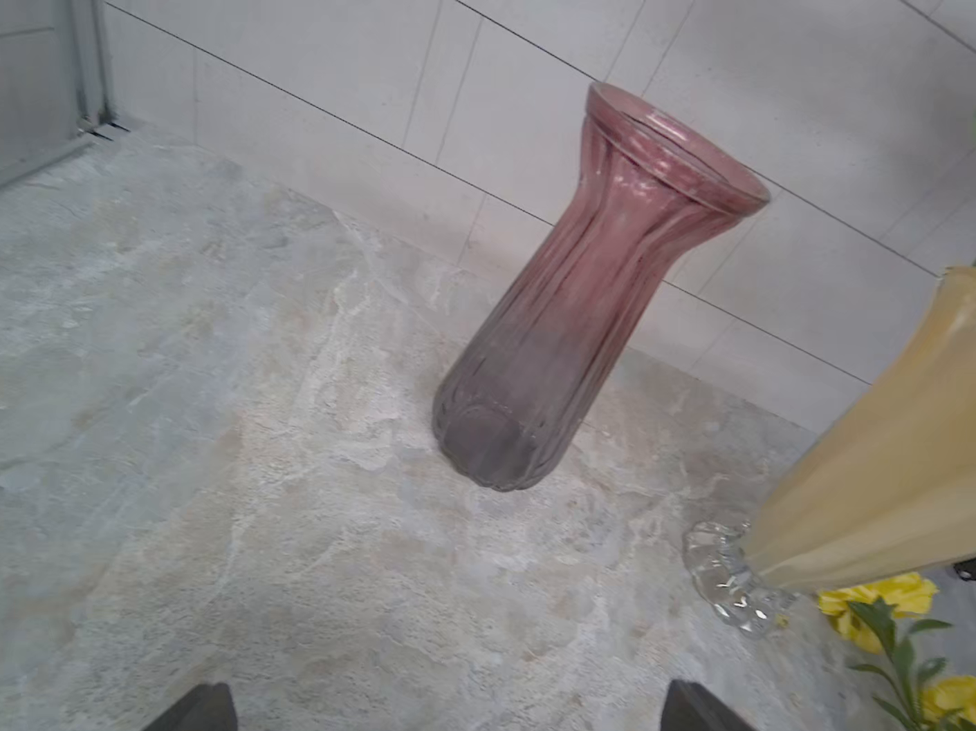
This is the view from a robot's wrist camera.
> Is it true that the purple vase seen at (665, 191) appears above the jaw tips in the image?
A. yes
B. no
A. yes
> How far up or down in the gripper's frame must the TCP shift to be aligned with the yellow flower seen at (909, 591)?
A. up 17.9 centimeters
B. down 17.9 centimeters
B. down 17.9 centimeters
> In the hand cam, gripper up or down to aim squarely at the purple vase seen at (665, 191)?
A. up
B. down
A. up
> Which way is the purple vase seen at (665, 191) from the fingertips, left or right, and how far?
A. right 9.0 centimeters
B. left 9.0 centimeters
A. right 9.0 centimeters
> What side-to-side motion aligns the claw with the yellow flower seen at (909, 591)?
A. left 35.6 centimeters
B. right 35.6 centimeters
B. right 35.6 centimeters
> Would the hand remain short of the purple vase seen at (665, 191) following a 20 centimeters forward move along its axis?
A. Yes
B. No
B. No
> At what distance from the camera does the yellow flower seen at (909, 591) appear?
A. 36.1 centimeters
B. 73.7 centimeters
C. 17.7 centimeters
A. 36.1 centimeters
